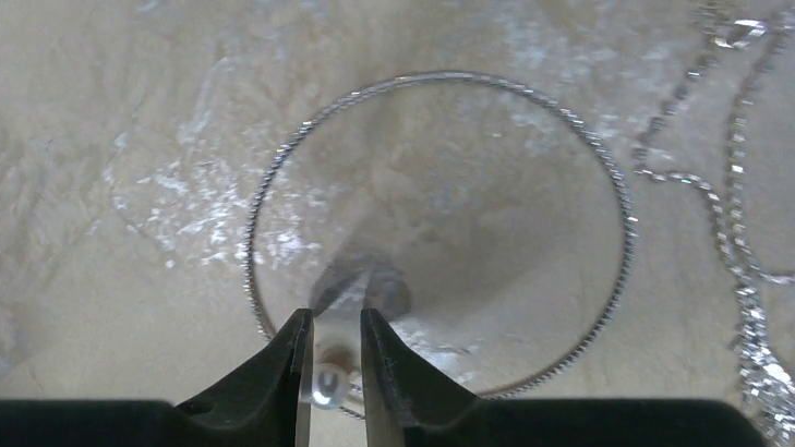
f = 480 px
Operator: The metal clasp seen at (745, 32), left or right of the fingertips, and how much? Give it in inches. Answer in a sentence.
Robot: I need to move sideways to line up with the metal clasp seen at (745, 32), and the move is 3.6 in right.
Operator: Give the along-axis distance from the fingertip plane to the metal clasp seen at (745, 32). Give it in inches. Answer in a sentence.
Robot: The forward offset of the metal clasp seen at (745, 32) from the gripper's fingertips along the tool axis is 1.0 in.
